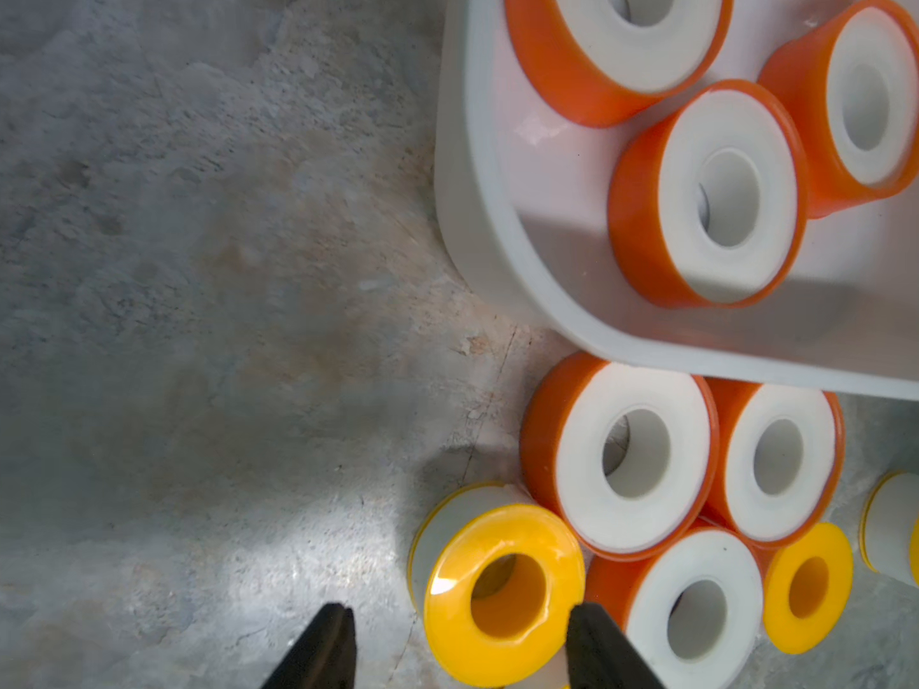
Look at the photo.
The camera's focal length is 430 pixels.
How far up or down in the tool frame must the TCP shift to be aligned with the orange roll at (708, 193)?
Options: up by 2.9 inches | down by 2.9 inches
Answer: up by 2.9 inches
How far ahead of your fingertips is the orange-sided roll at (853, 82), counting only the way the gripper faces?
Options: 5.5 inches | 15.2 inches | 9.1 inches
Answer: 5.5 inches
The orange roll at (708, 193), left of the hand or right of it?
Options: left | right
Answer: right
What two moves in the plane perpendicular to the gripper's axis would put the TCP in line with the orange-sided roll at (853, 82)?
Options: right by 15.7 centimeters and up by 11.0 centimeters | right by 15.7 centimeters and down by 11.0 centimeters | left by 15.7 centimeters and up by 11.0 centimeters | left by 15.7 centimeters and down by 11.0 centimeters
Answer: right by 15.7 centimeters and up by 11.0 centimeters
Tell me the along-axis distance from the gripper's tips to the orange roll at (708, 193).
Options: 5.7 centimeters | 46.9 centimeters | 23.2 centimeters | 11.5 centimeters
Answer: 11.5 centimeters
